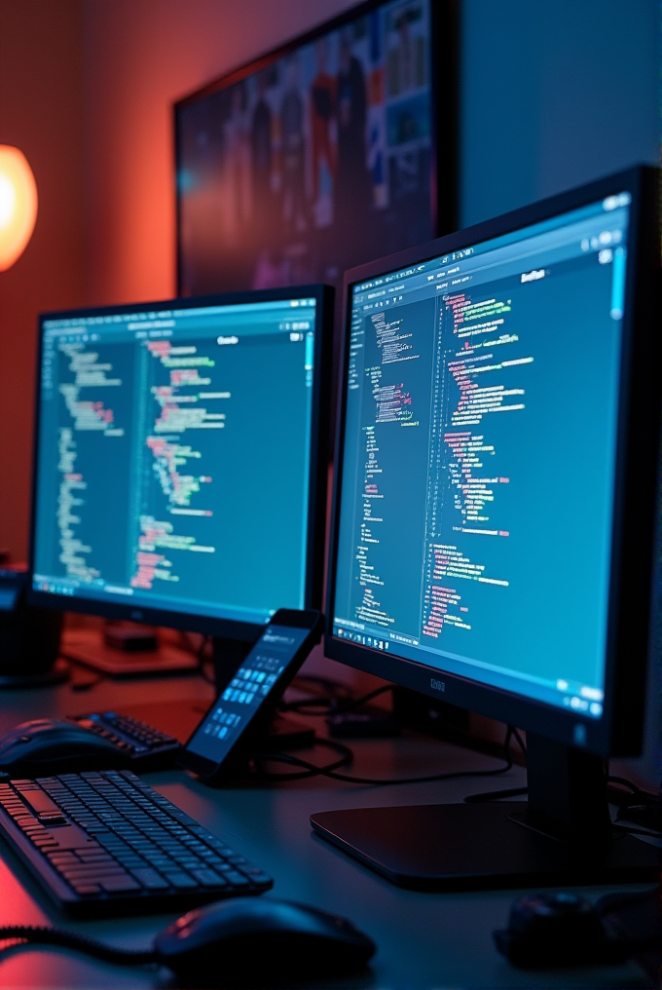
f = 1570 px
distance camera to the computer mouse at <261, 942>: 2.8 feet
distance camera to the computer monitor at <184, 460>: 4.5 feet
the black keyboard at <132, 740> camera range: 4.2 feet
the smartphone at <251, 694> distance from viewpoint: 4.0 feet
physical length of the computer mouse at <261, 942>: 0.4 feet
